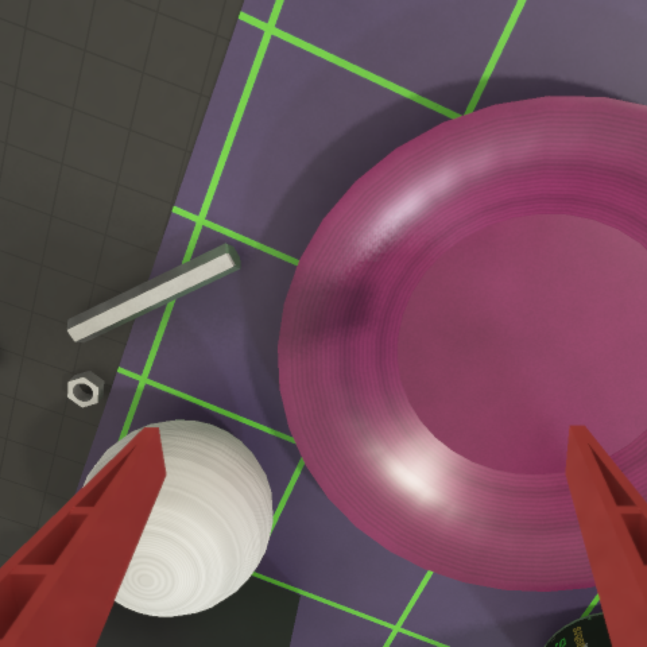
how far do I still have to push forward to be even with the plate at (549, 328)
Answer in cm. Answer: 7.6 centimetres
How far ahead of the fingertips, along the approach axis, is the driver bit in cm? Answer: 7.6 centimetres
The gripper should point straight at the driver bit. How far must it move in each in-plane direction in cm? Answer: 6.5 centimetres to the left, 0.4 centimetres up
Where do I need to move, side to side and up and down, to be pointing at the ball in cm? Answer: 4.7 centimetres to the left, 4.5 centimetres down
